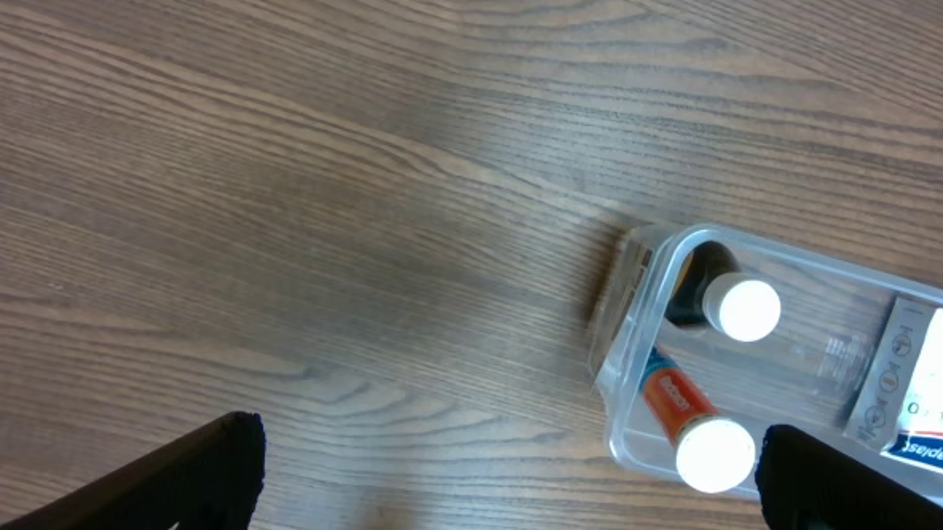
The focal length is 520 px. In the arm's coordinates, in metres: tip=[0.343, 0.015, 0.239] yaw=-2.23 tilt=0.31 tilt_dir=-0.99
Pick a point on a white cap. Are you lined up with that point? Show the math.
White cap: pixel (739, 299)
Spot straight below the gripper: (469, 250)
Gap right in the picture ≈ 0.121 m
Gap up in the picture ≈ -0.008 m
Picture right, in the arm's axes = (cos(yaw), sin(yaw)) = (cos(-2.23), sin(-2.23)) = (-0.612, -0.790)
Picture up, in the arm's axes = (-sin(yaw), cos(yaw)) = (0.790, -0.612)
Move = gap right × picture right + gap up × picture up = 0.121 × (-0.612, -0.790) + (-0.008) × (0.790, -0.612) = (-0.080, -0.091) m
Target = tip + move = (0.343, 0.015) + (-0.080, -0.091) = (0.263, -0.076) m
Distance to move = √((-0.080)² + (-0.091)²) = 0.121 m
Lined up (within 0.02 m)? 0.121 ≥ 0.02, so no
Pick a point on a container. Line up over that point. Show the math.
Container: pixel (785, 379)
Spot straight below the gripper: (469, 250)
Gap right in the picture ≈ 0.229 m
Gap up in the picture ≈ -0.097 m
Picture right, in the arm's axes = (cos(yaw), sin(yaw)) = (cos(-2.23), sin(-2.23)) = (-0.612, -0.790)
Picture up, in the arm's axes = (-sin(yaw), cos(yaw)) = (0.790, -0.612)
Move = gap right × picture right + gap up × picture up = 0.229 × (-0.612, -0.790) + (-0.097) × (0.790, -0.612) = (-0.217, -0.122) m
Target = tip + move = (0.343, 0.015) + (-0.217, -0.122) = (0.126, -0.107) m
Distance to move = √((-0.217)² + (-0.122)²) = 0.249 m
Lined up to begin with (within 0.02 m)? 0.249 ≥ 0.02, so no
